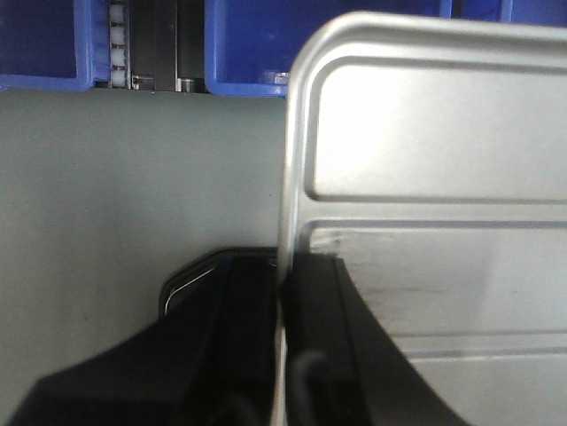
Input: point 544,101 further than 6.9 cm from cam
Output: Yep
Input: How far away from the viewer does point 258,208 sit? Report lengths in centimeters. A rough figure will do.
Output: 102 cm
Input: Quick one: point 536,232 or point 214,399, which is farther out from the camera?
Output: Point 536,232
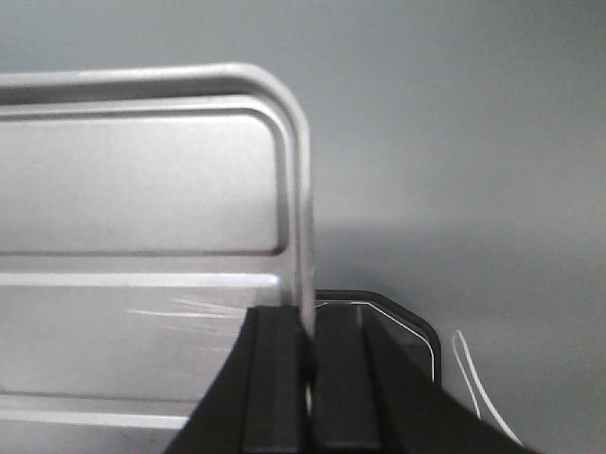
Input: point 28,206 further than 9 cm from cam
Output: Yep
Input: How far away from the viewer does point 88,36 sit? Report lengths in centimeters. A rough figure will do.
Output: 121 cm
Input: Quick one: point 404,65 or point 165,148, which is farther out from the camera?
Output: Point 404,65
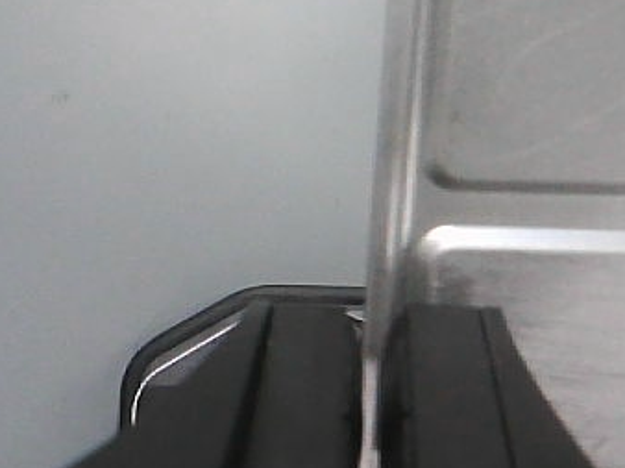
Input: point 455,326 further than 4.6 cm from cam
Output: Yep
Input: How far away from the viewer does point 19,148 sit? Report lengths in centimeters. A rough figure will do.
Output: 94 cm
Input: Quick one: point 98,182 or point 433,219, which is farther out from the camera?
Output: Point 98,182
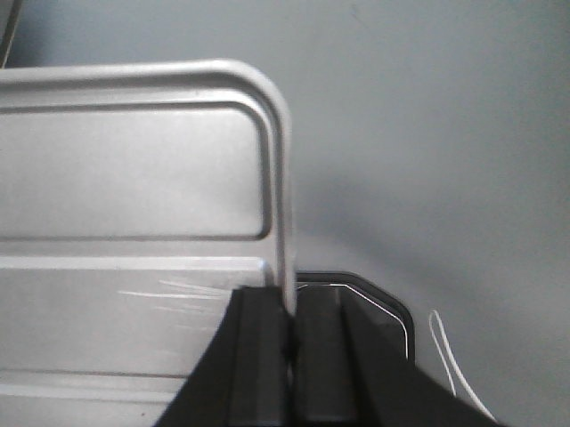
Input: point 498,221 further than 200 cm from cam
Output: Nope
Input: How far away from the viewer does point 109,389 sit? Report lengths in centimeters. A rough figure will do.
Output: 14 cm
Input: Quick one: point 196,387 or point 137,99, which is farther out from the camera?
Output: Point 137,99
